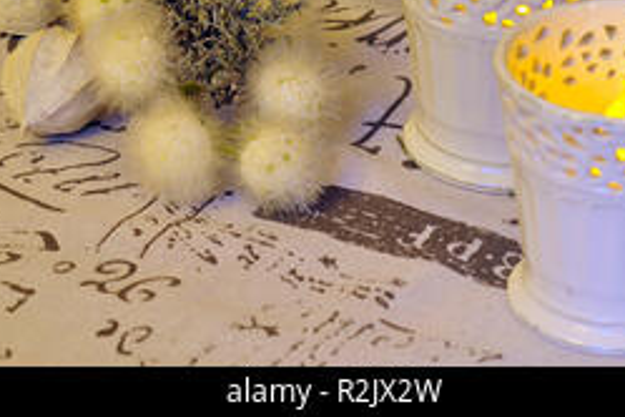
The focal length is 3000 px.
the point at (89, 86) camera range - 103.8 centimetres
the white dried seed pod at (51, 84) depth estimate - 103.5 centimetres
estimated 3D distance, the white dried seed pod at (51, 84) to the dried flower bunch at (171, 59) - 4.2 centimetres
